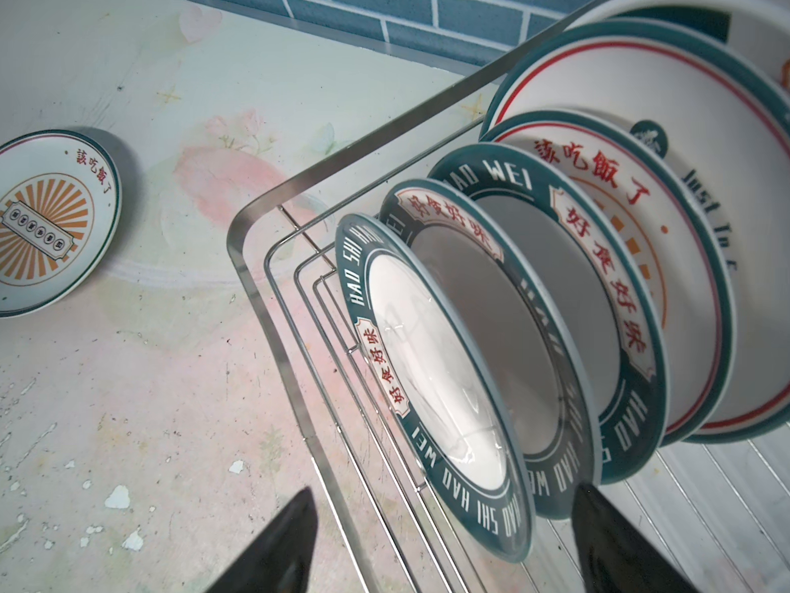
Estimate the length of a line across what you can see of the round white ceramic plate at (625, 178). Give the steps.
Physical span ≈ 12.7 cm
Edges: (554, 110), (722, 394)
Apparent span = √((722 − 554)² + (394 − 110)²) = 330 px
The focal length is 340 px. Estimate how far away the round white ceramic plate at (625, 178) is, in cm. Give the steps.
Depth = focal length × physical span / apparent span = 340 × 12.7 / 330 = 13.1 cm
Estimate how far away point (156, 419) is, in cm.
29.5
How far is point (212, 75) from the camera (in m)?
0.37
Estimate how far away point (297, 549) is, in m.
0.08
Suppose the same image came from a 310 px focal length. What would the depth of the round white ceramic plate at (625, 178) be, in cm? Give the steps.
Depth = focal length × physical span / apparent span = 310 × 12.7 / 330 = 11.9 cm
